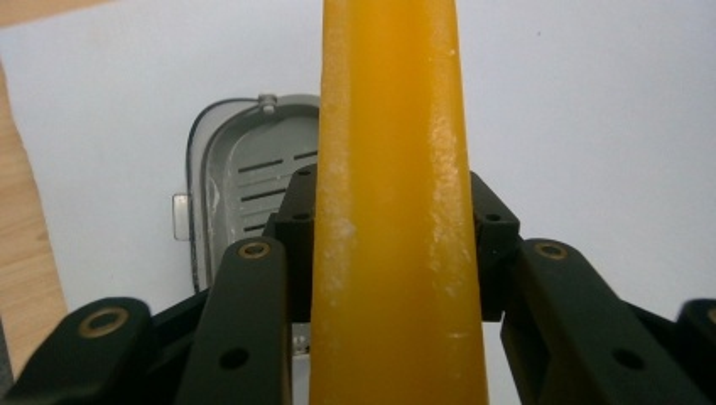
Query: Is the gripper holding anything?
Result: Yes, it appears to be holding a long yellow-orange bar between its dark jaws.
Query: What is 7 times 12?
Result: It's 84.
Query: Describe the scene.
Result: A long, yellow-orange bar runs up the middle of the view, between the dark jaws of a gripper. Behind it, a grey container with slots in its base sits on a white sheet. Part of a light wooden surface shows at the left.
Query: quick q: the grey plastic tray seen at x=245, y=178 farther from cam than pixel x=451, y=132? True or false?
Result: True.
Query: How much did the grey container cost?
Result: Can't tell from the photo.
